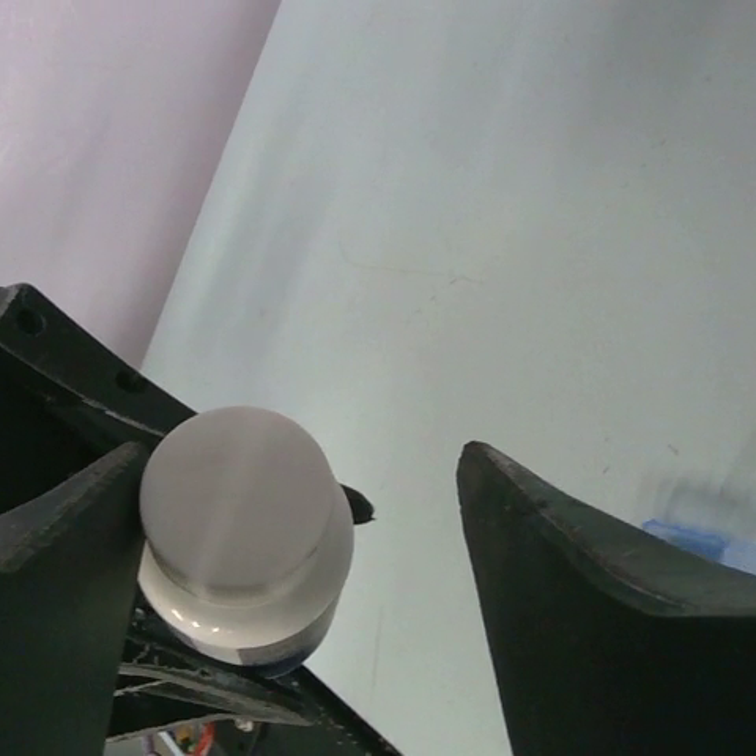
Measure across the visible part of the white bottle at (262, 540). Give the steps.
Real span: about 4.3 cm
Edges: (141, 507), (348, 564)
Span in the image = sqrt((348 - 141)^2 + (564 - 507)^2) = 215 px
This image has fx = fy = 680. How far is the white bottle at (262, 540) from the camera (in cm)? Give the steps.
Distance = focal length * real span / span in the image = 680 * 4.3 / 215 = 13.6 cm
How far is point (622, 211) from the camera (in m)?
0.419
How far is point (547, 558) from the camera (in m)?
0.091
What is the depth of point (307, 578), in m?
0.130
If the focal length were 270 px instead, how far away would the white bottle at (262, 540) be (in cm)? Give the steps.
Distance = focal length * real span / span in the image = 270 * 4.3 / 215 = 5.4 cm
